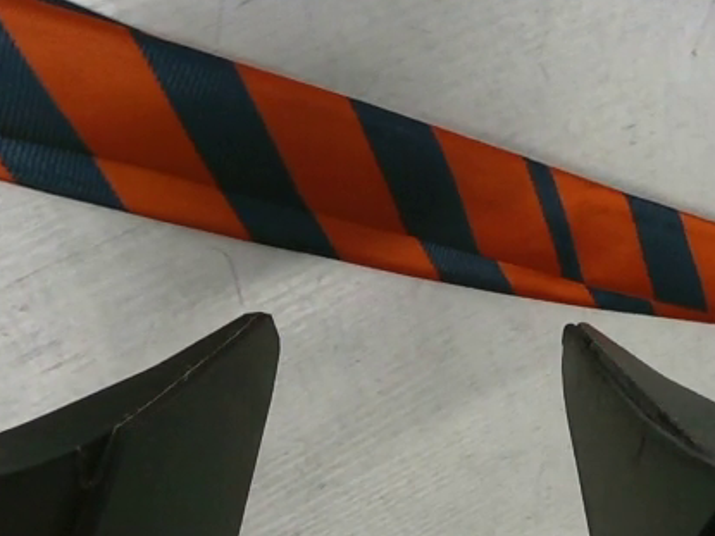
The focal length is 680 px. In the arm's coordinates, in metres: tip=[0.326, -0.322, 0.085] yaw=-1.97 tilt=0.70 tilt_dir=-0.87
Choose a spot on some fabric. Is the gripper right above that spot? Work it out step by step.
Fabric: at (23, 87)
Spot straight below the gripper: (352, 260)
Error right in the picture ≈ -0.080 m
Error up in the picture ≈ 0.052 m
Picture right, in the arm's axes = (cos(yaw), sin(yaw)) = (cos(-1.97), sin(-1.97)) = (-0.389, -0.921)
Picture up, in the arm's axes = (-sin(yaw), cos(yaw)) = (0.921, -0.389)
Move = error right × picture right + error up × picture up = -0.080 × (-0.389, -0.921) + 0.052 × (0.921, -0.389) = (0.079, 0.053) m
Target = tip + move = (0.326, -0.322) + (0.079, 0.053) = (0.405, -0.269) m
Distance to move = √(0.079² + 0.053²) = 0.095 m
Lined up (within 0.02 m)? 0.095 ≥ 0.02, so no
